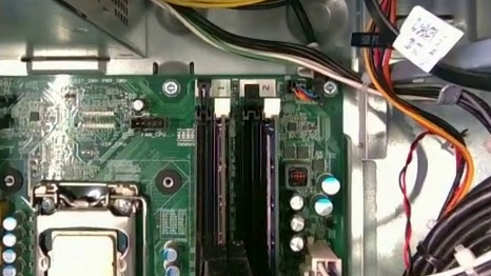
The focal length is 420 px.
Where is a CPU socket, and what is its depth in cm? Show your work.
Location: (92, 255)
Opposite edges: (36, 254), (146, 251)
Size in pixels = √((146 − 36)² + (254 − 251)²) = 110 px
Physical size ≈ 4.9 cm
Distance from the camera = focal length × physical size / size in pixels = 420 × 4.9 / 110 = 18.7 cm
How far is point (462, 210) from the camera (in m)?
0.131
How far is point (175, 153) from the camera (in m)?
0.192
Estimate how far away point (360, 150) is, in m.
0.195
